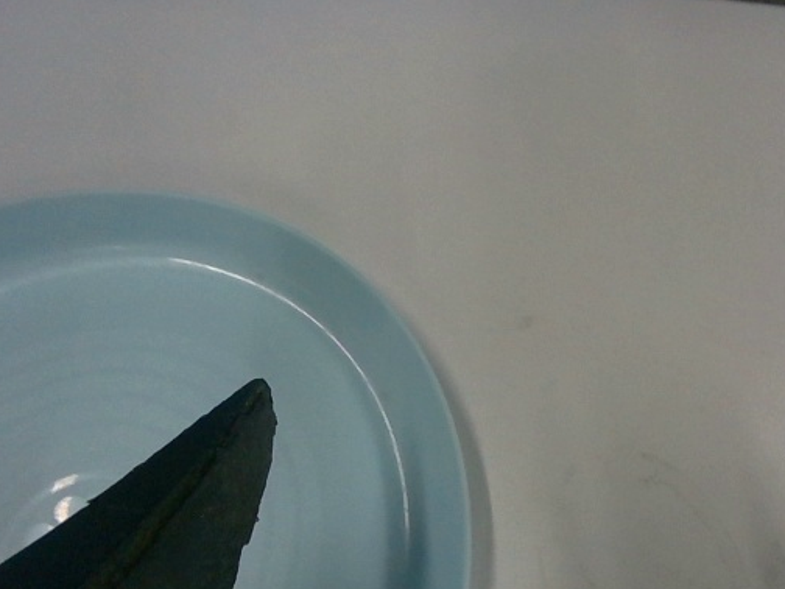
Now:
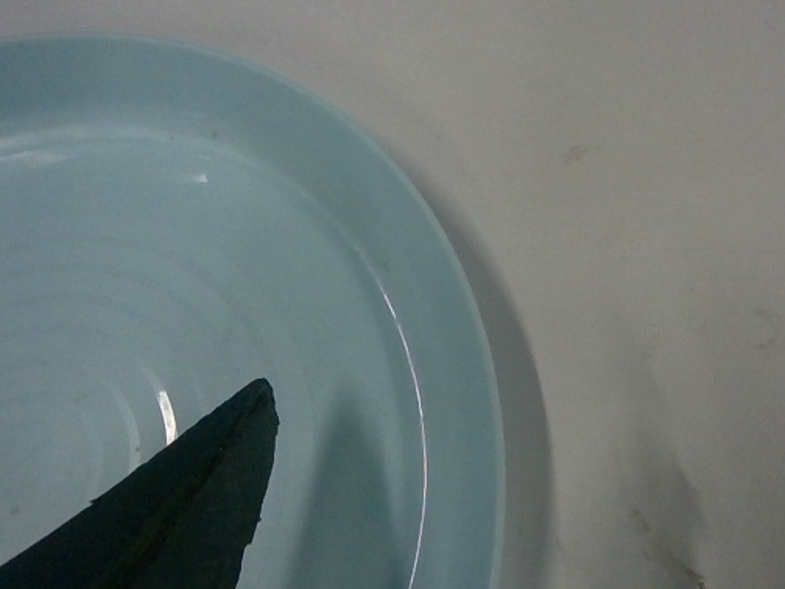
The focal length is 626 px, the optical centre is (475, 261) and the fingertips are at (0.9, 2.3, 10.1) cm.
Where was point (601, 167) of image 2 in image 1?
[544, 334]
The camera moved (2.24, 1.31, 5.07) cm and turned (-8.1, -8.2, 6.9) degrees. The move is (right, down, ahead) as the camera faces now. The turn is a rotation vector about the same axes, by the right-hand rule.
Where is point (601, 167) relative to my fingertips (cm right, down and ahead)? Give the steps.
Same point in image 1: (544, 334)
Lens distortion: small
Corrected for the turn = (544, 334) rotated by (8.1, 8.2, -6.9) degrees = (639, 232)
Parallax in y = 232 − 167 = 65 px
Pixels from centre = 232 − 261 = -29 px
Depth = (focal length × move down − pixels from centre × move ahead) / parallax = (626 × 1.31 − (-29) × 5.07) / 65 = (820.06 − (-147.03)) / 65 = 967.09 / 65 = 14.9 cm
Right of the camera = (x − centre x) × depth / focal length = (601 − 475) × 14.9 / 626 = 3.0 cm
Down from the camera = (y − centre y) × depth / focal length = (167 − 261) × 14.9 / 626 = -2.2 cm
From the fingertips = (right, down, depth) − fingertips = (3.0, -2.2, 14.9) − (0.9, 2.3, 10.1) = (2.1, -4.5, 4.8) cm
Would the fingertips close on that exact spot? no
